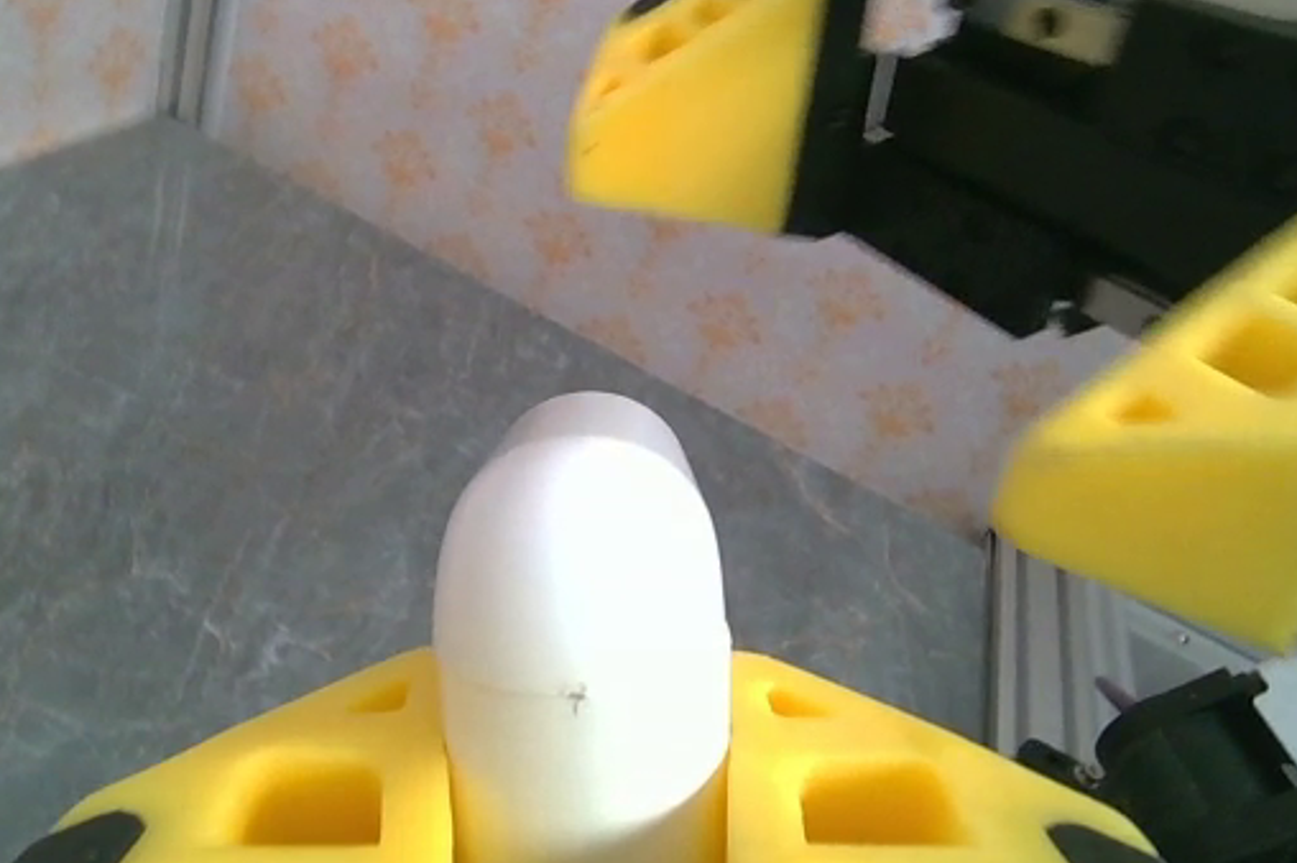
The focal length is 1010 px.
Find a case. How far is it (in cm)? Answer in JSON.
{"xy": [578, 562], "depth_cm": 6.6}
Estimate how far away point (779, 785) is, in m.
0.07
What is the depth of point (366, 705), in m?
0.08
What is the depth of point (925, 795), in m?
0.07
